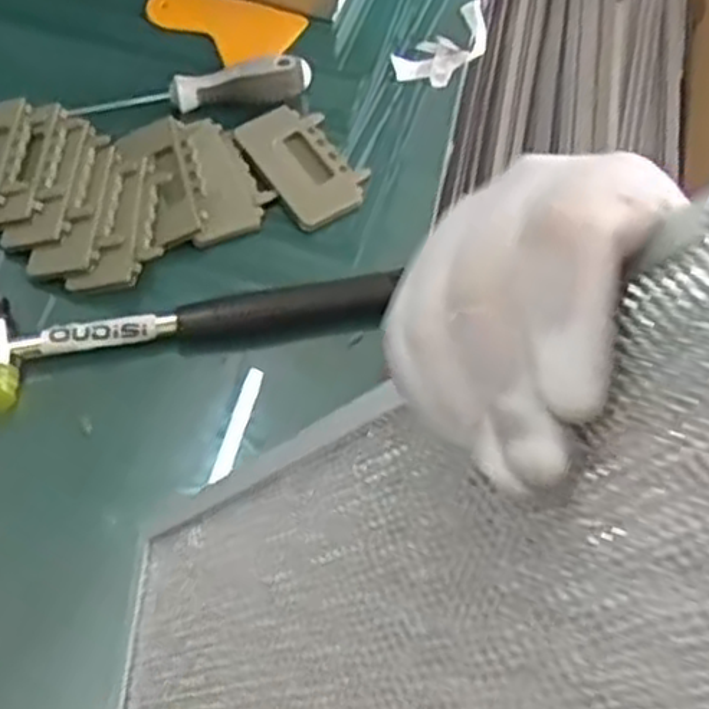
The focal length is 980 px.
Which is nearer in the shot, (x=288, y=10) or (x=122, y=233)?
(x=122, y=233)

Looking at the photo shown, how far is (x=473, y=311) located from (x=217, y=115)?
400 mm

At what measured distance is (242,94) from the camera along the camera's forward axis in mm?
600

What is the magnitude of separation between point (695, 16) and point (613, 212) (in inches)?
31.60

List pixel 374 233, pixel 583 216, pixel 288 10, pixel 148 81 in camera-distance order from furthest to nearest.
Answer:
pixel 374 233 > pixel 148 81 > pixel 288 10 > pixel 583 216

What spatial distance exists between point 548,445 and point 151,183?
0.376 m

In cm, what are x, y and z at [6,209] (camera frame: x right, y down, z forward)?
(-19.7, -8.2, 54.0)

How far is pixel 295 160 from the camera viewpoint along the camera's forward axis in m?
0.588

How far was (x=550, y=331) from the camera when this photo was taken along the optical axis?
23.4 cm

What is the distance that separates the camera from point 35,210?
53.9 cm

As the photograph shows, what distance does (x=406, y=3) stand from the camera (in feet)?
2.708

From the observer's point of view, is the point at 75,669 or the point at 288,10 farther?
the point at 75,669

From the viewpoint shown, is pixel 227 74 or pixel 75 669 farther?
pixel 75 669

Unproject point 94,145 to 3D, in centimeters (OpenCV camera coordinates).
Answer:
(-15.4, -12.3, 56.2)

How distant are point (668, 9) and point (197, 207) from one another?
0.567 metres

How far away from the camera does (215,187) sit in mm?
553

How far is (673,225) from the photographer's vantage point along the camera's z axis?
0.790 ft

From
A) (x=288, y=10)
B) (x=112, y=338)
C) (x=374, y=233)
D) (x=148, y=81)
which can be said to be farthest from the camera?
(x=374, y=233)

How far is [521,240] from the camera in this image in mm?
230

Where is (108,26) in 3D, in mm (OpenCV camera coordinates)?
(-186, -248, 713)

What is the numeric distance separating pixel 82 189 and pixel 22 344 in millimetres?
100

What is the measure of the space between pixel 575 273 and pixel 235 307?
31.6cm

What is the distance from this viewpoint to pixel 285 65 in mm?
594
